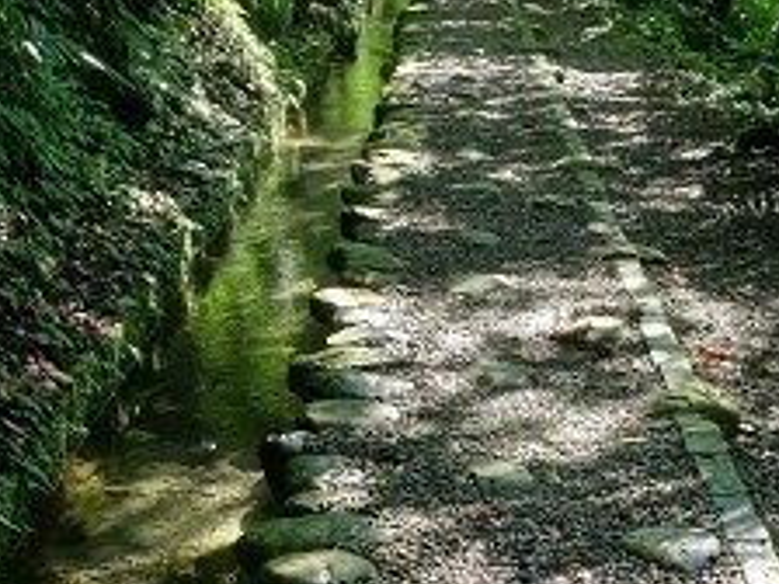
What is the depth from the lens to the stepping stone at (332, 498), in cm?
384.2
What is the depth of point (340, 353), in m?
4.854
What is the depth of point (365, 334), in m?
5.105
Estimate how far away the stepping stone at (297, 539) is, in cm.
362.9
